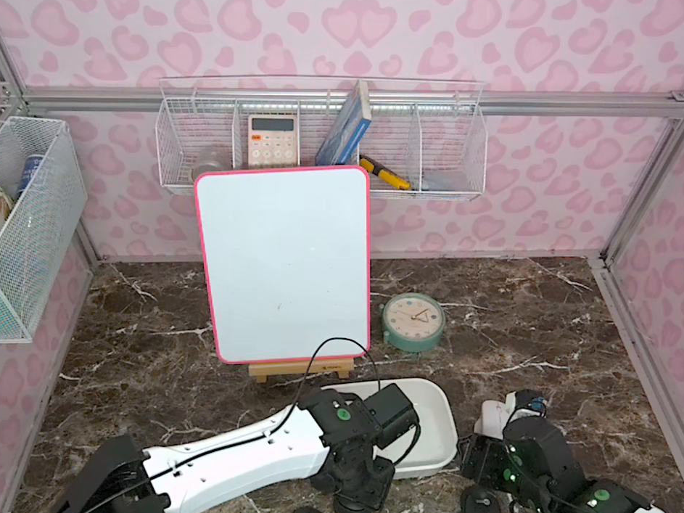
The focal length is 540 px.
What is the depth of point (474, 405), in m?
0.997
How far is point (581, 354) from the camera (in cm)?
106.7
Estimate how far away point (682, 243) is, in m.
1.048
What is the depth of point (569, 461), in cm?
64.3
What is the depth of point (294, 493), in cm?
89.6
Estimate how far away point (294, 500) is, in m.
0.887
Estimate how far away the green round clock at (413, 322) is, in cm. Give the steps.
Physical span: about 12.5 cm
Endpoints: (413, 292), (413, 352)
Span in pixels = 352 - 292 = 60 px
Distance from the camera = focal length * physical span / span in pixels = 540 * 12.5 / 60 = 112.5 cm
